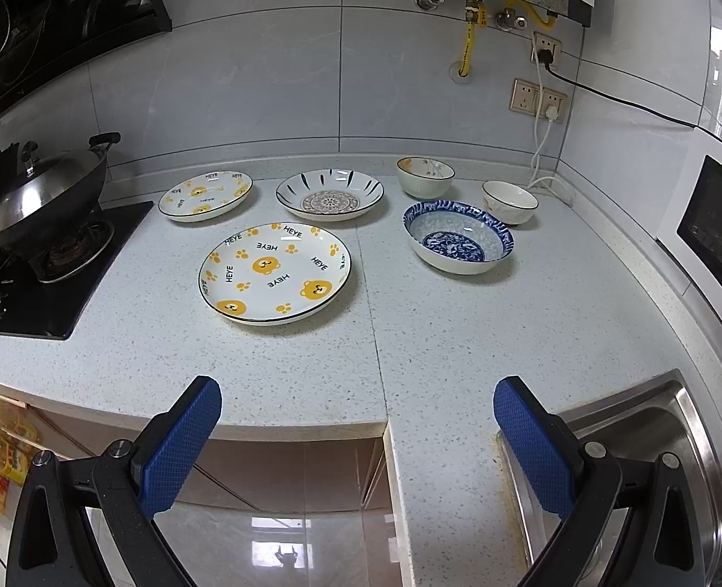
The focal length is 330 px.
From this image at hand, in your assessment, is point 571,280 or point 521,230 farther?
point 521,230

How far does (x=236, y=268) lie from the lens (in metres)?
0.421

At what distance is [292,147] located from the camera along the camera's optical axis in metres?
0.637

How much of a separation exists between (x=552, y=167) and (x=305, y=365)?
825mm

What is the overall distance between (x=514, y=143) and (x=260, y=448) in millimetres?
824

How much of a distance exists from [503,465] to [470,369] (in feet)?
0.370

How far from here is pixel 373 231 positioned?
515mm

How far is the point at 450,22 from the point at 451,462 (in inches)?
29.48

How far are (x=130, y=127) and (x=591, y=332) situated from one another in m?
0.971

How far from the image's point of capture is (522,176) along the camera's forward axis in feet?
2.365

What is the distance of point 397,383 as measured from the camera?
12.30 inches

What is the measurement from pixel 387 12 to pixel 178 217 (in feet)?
1.871

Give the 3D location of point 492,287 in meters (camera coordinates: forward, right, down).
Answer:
(0.427, 0.186, -0.007)

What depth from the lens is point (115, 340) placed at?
322mm

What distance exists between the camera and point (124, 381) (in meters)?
0.283

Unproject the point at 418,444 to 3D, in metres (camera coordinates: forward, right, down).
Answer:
(0.264, 0.053, 0.137)

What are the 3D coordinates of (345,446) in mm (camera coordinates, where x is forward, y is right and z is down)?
(345, -17, 178)

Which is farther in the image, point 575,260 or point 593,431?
point 575,260

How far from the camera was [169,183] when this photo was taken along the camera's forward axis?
62.3cm

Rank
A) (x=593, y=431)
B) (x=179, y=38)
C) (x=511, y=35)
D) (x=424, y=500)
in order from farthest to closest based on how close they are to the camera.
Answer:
(x=511, y=35), (x=179, y=38), (x=593, y=431), (x=424, y=500)

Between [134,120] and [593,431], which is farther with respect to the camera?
[134,120]

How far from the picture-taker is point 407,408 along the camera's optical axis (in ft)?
0.961

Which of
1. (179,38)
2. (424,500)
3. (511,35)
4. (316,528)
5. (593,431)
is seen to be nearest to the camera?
(424,500)
